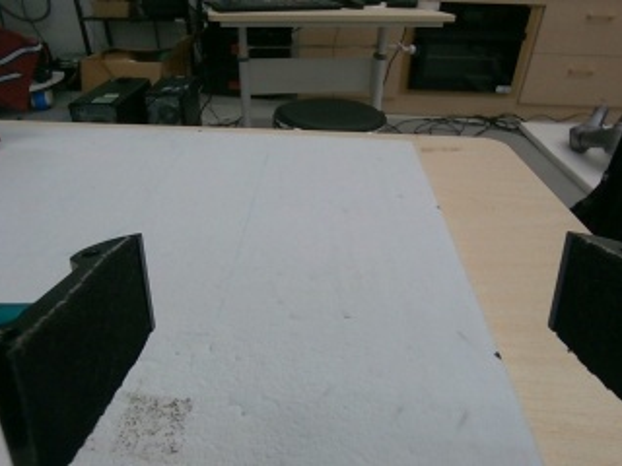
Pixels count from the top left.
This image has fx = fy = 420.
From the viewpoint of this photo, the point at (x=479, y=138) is 46.5 centimeters away.
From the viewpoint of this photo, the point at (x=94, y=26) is 290.4 centimeters away.
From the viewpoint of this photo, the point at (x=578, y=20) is 230.6 centimeters away.
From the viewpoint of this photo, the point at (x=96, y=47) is 296.0 centimeters away.
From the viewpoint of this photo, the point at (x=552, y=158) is 205.8 centimeters away.
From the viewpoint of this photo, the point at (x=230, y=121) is 240.5 centimeters away.
